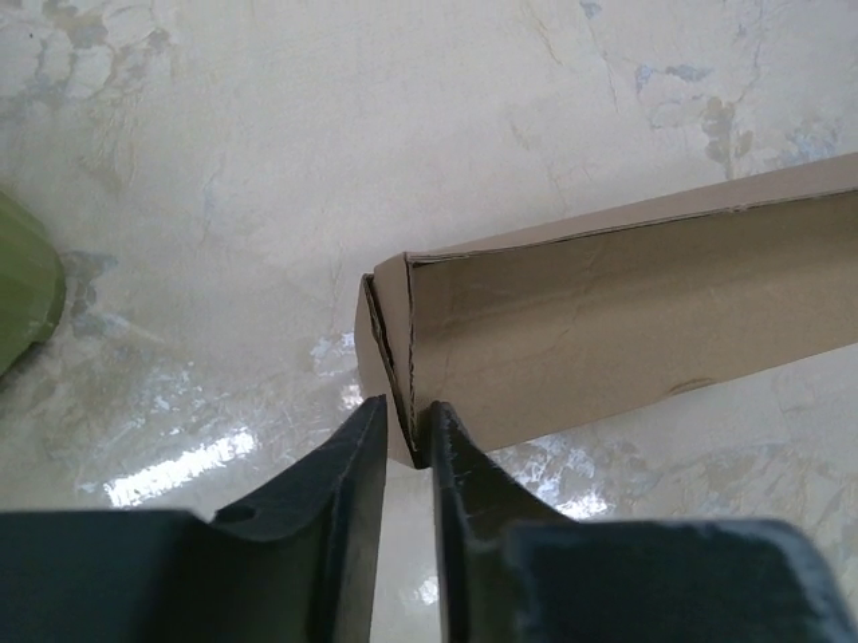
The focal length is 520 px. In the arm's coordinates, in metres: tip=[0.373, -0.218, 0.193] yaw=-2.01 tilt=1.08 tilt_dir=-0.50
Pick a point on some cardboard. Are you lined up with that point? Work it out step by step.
Cardboard: at (561, 324)
Spot straight below the gripper: (386, 434)
Error right in the picture ≈ 0.048 m
Error up in the picture ≈ 0.028 m
Picture right, in the arm's axes = (cos(yaw), sin(yaw)) = (cos(-2.01), sin(-2.01)) = (-0.425, -0.905)
Picture up, in the arm's axes = (-sin(yaw), cos(yaw)) = (0.905, -0.425)
Move = error right × picture right + error up × picture up = 0.048 × (-0.425, -0.905) + 0.028 × (0.905, -0.425) = (0.005, -0.055) m
New position = tip + move = (0.373, -0.218) + (0.005, -0.055) = (0.378, -0.273) m
Length of the move = √(0.005² + (-0.055)²) = 0.055 m
Lined up (within 0.02 m)? 0.055 ≥ 0.02, so no
